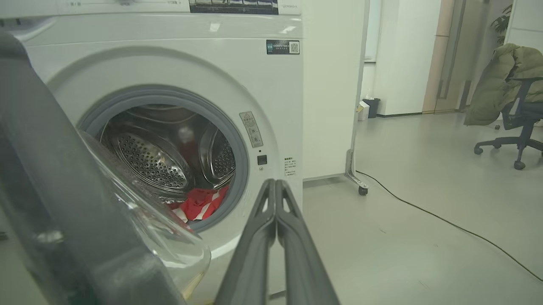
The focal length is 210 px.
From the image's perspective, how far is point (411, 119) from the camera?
9.301 ft

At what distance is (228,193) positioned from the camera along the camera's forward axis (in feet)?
1.50

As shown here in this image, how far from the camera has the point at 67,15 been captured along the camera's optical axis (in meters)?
0.27

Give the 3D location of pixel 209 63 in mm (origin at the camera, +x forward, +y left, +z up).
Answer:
(336, 100, 140)

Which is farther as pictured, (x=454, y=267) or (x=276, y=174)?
(x=454, y=267)

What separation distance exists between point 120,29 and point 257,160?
1.028ft

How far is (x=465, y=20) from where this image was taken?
2.58m

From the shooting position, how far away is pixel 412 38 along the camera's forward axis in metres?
2.60

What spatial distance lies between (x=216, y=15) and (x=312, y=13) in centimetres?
70.8

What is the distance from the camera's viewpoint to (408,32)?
2.56m

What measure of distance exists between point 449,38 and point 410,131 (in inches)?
63.76

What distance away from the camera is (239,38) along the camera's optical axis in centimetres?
34.2

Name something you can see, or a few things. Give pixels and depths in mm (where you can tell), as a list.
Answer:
- office chair [517, 110]
- olive jacket [496, 84]: 1533 mm

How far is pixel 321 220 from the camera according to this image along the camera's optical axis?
92.5cm

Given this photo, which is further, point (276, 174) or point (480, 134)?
point (480, 134)

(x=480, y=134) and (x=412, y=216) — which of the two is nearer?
(x=412, y=216)

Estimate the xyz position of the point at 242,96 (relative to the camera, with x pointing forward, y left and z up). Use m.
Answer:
(0.380, 0.052, 0.096)

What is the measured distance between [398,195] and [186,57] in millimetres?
1175
